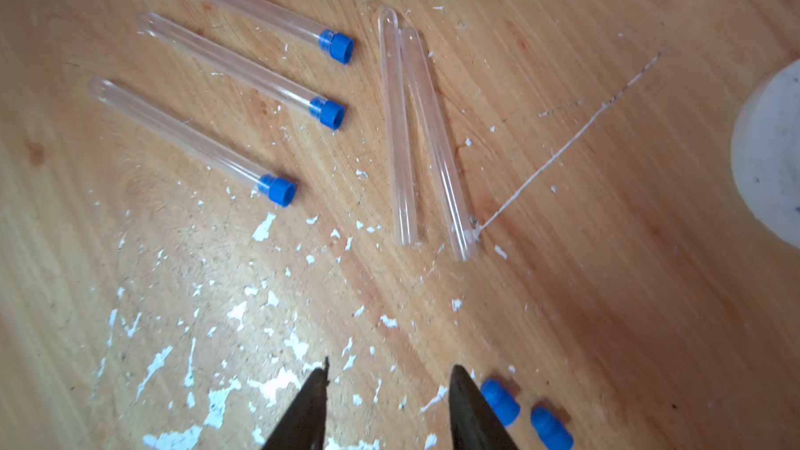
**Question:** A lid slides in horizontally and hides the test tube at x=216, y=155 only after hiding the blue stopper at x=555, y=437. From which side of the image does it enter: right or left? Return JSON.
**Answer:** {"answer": "right"}

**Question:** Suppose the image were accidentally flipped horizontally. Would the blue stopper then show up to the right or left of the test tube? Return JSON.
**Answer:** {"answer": "left"}

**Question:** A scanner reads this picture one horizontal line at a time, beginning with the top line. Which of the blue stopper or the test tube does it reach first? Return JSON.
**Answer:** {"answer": "the test tube"}

